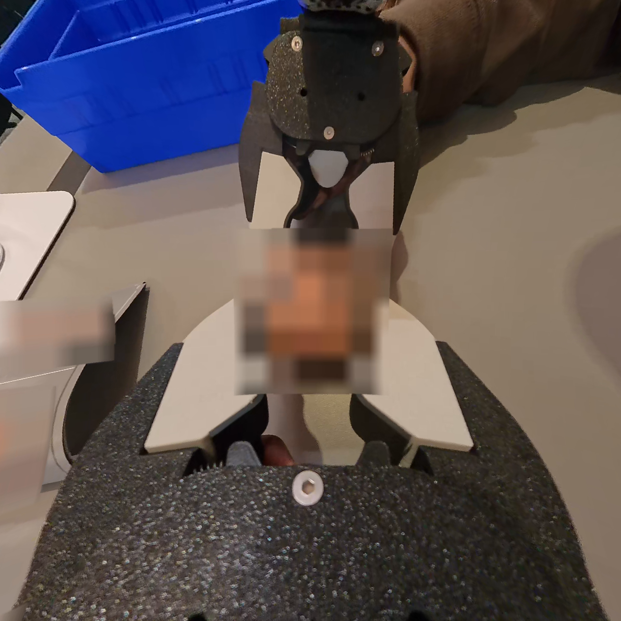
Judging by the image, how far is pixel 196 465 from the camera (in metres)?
0.061

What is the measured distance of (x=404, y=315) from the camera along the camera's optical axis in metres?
0.105

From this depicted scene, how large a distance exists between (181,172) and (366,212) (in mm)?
243

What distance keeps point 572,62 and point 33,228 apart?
55.5 centimetres

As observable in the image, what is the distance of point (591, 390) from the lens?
0.153 meters

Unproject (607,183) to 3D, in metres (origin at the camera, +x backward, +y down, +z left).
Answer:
(-0.204, -0.099, -0.232)

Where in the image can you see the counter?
[504,302]

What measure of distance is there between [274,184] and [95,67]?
0.668 ft

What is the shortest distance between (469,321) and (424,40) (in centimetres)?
19.7

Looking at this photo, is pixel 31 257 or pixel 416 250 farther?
pixel 31 257

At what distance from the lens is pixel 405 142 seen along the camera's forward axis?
0.144 m

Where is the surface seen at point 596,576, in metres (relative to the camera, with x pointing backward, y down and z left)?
(-0.123, 0.126, -0.136)

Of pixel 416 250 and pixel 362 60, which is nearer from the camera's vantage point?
pixel 362 60

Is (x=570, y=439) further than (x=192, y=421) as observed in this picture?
Yes

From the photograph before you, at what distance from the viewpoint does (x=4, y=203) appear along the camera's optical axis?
314mm

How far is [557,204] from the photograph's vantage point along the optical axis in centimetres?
20.4

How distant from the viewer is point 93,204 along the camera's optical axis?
0.964ft

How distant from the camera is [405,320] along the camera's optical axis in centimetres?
10.2
